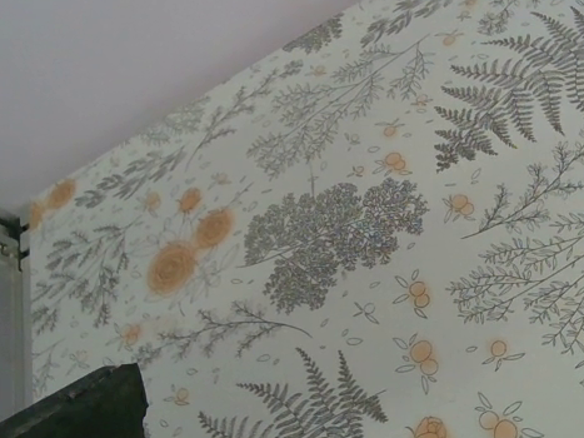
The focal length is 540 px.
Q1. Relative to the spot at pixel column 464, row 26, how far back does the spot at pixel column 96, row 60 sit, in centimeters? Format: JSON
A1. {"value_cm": 6.8}

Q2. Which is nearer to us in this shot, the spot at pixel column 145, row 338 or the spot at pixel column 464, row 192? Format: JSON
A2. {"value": "spot at pixel column 464, row 192"}

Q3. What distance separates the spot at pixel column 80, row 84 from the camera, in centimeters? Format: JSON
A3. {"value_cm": 47.0}

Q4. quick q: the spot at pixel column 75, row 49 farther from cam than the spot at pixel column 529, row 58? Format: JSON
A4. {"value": true}

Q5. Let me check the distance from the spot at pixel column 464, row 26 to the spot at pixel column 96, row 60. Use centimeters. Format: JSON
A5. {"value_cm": 29.2}

